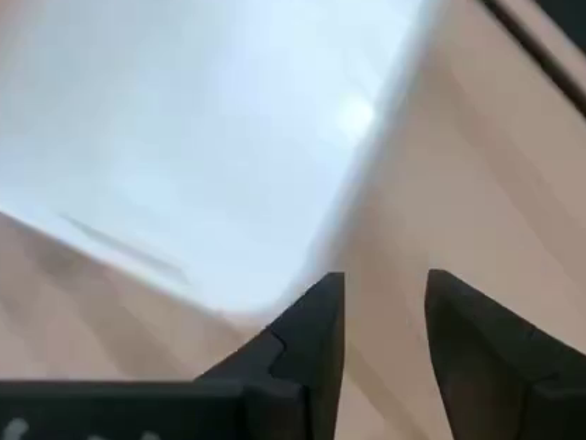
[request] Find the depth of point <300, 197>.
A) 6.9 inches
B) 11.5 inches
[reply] B
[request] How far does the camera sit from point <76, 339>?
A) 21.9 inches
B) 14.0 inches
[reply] B
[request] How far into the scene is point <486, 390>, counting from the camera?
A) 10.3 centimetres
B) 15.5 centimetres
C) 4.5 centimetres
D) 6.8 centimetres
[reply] D
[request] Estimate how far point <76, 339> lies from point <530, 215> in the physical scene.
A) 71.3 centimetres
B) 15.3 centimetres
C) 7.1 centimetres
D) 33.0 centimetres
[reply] D
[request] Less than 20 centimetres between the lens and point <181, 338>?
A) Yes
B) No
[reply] B
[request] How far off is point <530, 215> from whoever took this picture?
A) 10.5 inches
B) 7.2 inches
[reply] A
